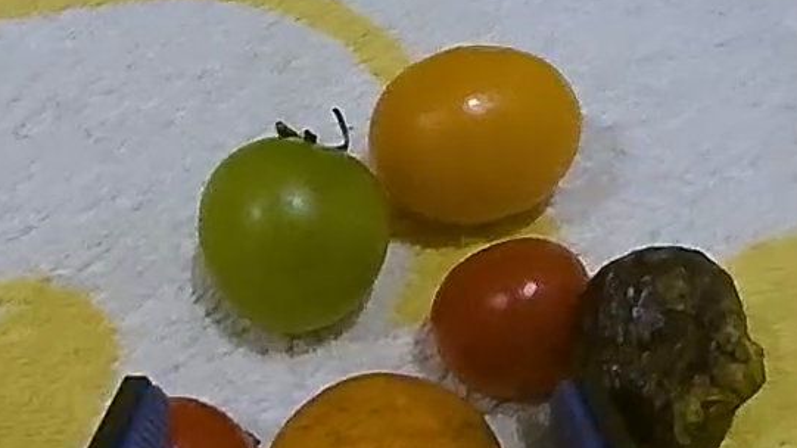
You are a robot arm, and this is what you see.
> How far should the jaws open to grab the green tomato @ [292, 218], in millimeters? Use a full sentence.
The physical width of the green tomato @ [292, 218] comes out to 33 millimetres.
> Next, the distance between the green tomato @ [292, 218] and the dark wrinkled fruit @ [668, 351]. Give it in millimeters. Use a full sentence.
The green tomato @ [292, 218] and the dark wrinkled fruit @ [668, 351] are 66 millimetres apart.
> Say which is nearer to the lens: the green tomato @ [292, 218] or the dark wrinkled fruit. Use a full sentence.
Comparing the green tomato @ [292, 218] and the dark wrinkled fruit, the smaller distance from the camera belongs to the dark wrinkled fruit.
